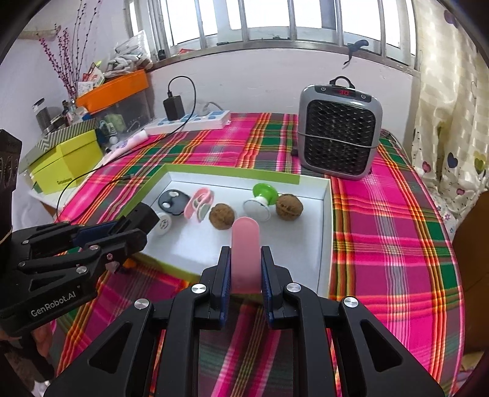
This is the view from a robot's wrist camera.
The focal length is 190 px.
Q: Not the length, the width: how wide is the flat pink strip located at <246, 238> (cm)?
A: 1.7 centimeters.
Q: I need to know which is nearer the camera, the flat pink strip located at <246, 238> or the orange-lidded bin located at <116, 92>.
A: The flat pink strip.
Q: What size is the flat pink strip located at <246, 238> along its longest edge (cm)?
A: 4.8 centimeters.
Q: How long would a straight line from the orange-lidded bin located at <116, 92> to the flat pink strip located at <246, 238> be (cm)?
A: 59.8 centimeters.
